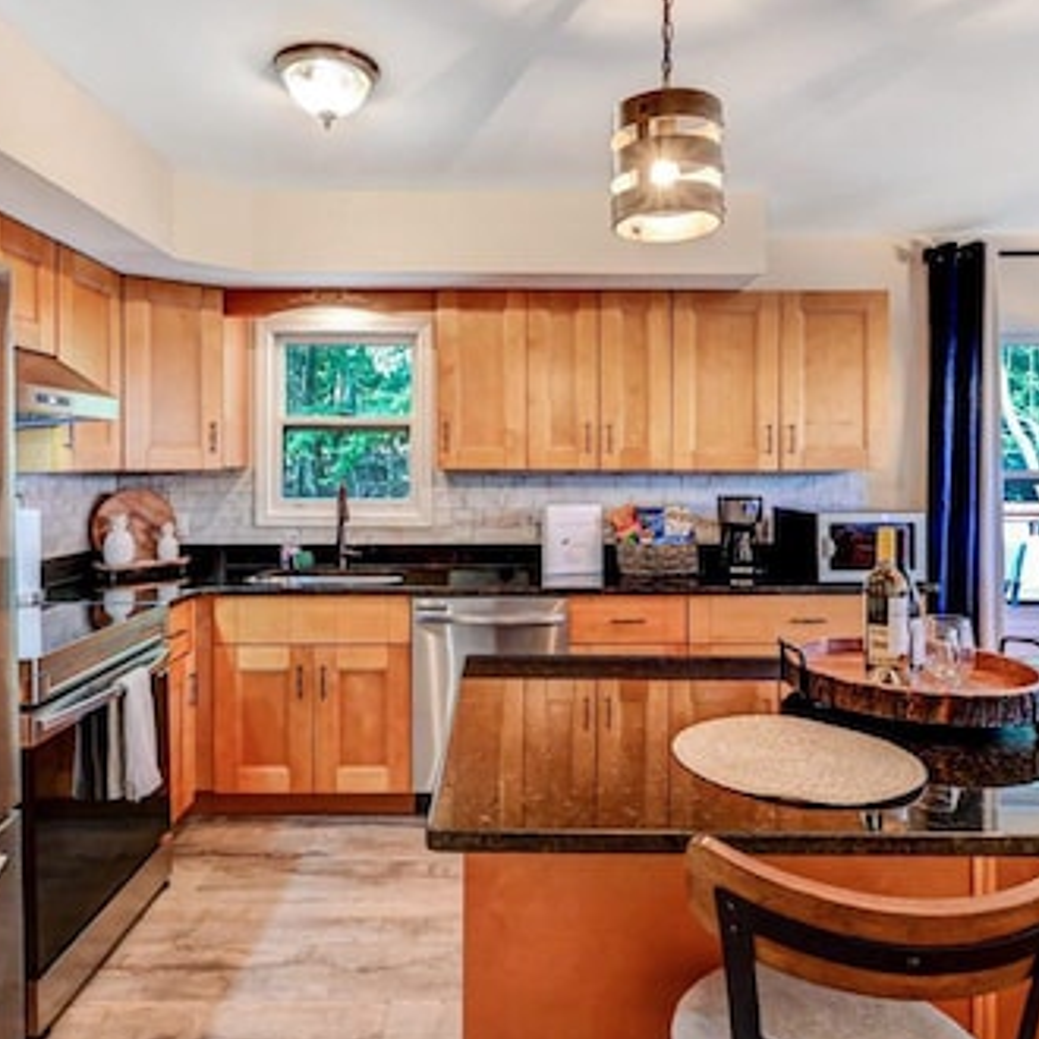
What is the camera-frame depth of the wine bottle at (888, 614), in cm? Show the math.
Opposite edges: (888, 526), (888, 682)
True span across the line of sight: about 29.5 cm
Span in the image = 682 - 526 = 156 px
Focal length: about 860 px
Depth = focal length * true span / span in the image = 860 * 29.5 / 156 = 162.6 cm
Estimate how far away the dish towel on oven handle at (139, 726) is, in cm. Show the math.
Opposite edges: (134, 669), (144, 798)
True span across the line of sight: about 38.0 cm
Span in the image = sqrt((144 - 134)^2 + (798 - 669)^2) = 129 px
Depth = focal length * true span / span in the image = 860 * 38.0 / 129 = 253.3 cm
